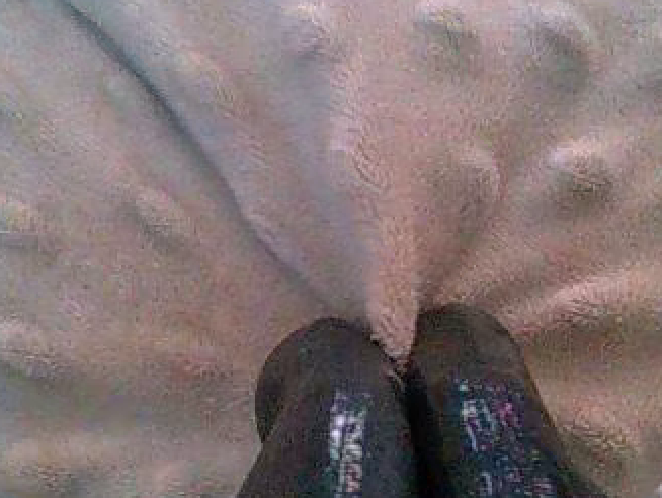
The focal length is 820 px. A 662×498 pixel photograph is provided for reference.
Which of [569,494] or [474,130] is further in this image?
[474,130]

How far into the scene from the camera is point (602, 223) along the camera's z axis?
0.364 feet

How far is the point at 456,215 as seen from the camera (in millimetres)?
105

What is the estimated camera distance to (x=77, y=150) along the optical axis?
0.110m

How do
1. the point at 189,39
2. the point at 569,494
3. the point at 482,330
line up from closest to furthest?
the point at 569,494 < the point at 482,330 < the point at 189,39

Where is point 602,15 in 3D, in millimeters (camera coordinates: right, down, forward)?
(38, -32, 116)

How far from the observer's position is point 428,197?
0.339 ft

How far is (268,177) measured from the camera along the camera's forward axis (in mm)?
105

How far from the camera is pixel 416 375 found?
0.265 feet

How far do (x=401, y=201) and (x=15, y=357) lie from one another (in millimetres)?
51

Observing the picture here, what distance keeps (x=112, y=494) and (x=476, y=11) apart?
78 mm

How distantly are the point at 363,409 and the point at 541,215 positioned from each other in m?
0.050

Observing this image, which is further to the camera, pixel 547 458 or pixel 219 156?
pixel 219 156

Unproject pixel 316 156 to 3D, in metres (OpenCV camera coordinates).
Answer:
(-0.002, -0.011, 0.102)

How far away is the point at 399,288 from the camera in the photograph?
9.5cm

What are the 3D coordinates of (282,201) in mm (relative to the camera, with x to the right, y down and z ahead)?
(-6, -6, 104)

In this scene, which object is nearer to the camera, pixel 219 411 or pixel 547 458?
pixel 547 458

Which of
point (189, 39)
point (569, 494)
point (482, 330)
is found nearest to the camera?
point (569, 494)

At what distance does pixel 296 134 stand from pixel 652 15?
2.17 inches

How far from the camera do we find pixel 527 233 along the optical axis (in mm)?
108

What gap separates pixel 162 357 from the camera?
0.346 ft

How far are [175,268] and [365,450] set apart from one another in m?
0.051
